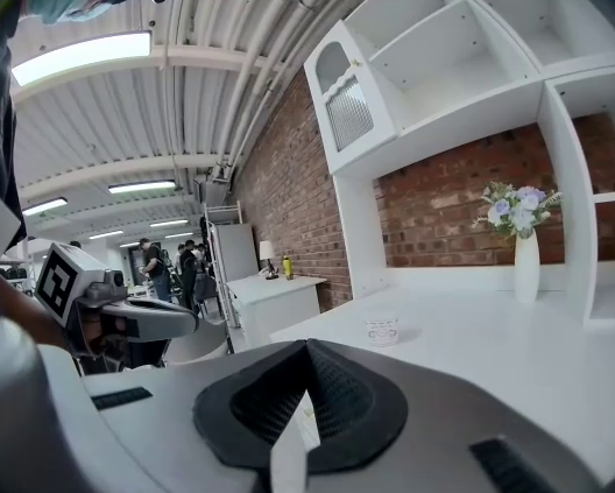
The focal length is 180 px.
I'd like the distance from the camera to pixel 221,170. Pixel 221,170 sits about 2.860 meters away.
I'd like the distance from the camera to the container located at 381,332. The container located at 381,332 sits about 0.338 meters away.
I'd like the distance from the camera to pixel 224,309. Pixel 224,309 sits about 2.616 meters away.
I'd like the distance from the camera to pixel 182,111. Pixel 182,111 sits about 1.645 meters away.
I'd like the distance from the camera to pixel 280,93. Pixel 280,93 sits about 1.471 meters away.
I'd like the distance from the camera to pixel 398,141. Pixel 398,141 sits about 0.455 meters away.
